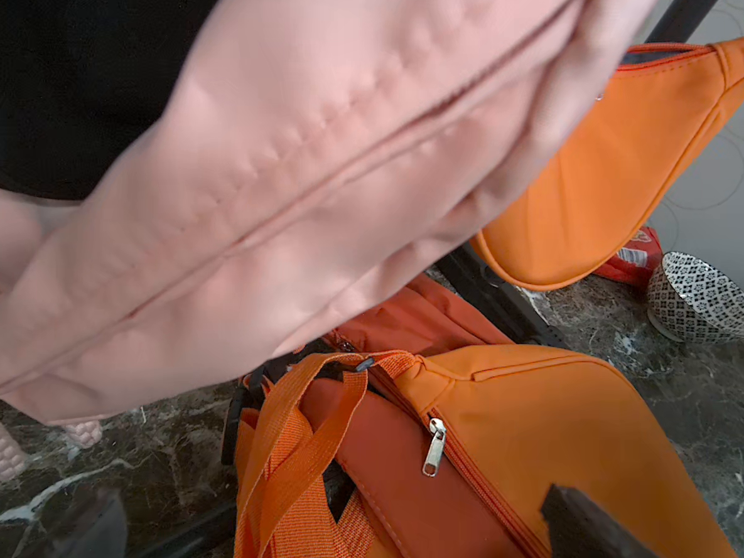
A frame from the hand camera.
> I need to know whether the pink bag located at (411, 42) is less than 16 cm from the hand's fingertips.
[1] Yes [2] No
[1] Yes
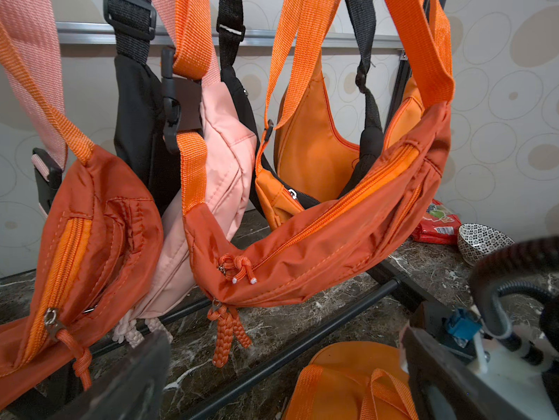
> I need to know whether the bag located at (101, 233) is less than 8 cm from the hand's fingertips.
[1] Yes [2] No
[2] No
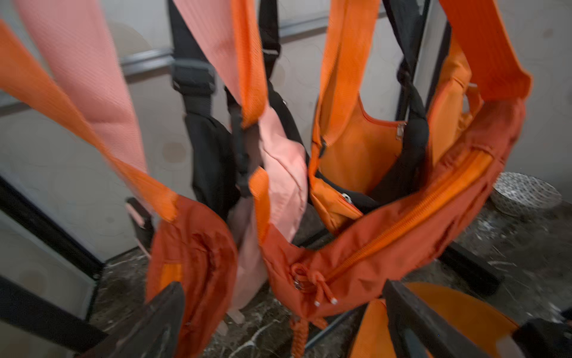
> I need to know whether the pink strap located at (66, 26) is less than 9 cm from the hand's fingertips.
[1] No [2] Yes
[1] No
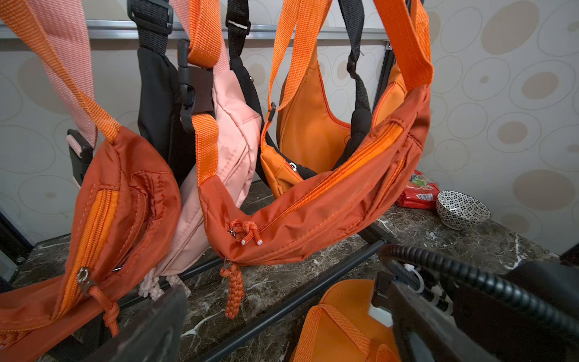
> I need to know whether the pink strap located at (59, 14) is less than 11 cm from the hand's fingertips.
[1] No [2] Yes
[1] No
